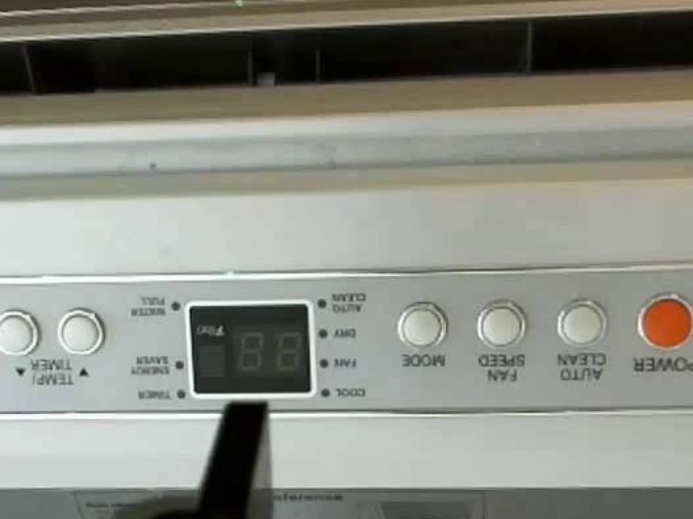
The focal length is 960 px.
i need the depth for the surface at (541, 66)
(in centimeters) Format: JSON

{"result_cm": 36.3}

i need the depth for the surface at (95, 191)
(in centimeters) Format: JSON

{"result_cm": 32.6}

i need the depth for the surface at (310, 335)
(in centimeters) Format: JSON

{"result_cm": 31.9}

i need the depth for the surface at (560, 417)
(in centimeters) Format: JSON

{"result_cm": 31.6}

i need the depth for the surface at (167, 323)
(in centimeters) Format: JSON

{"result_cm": 32.3}

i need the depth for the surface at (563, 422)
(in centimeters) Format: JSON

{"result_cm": 31.6}

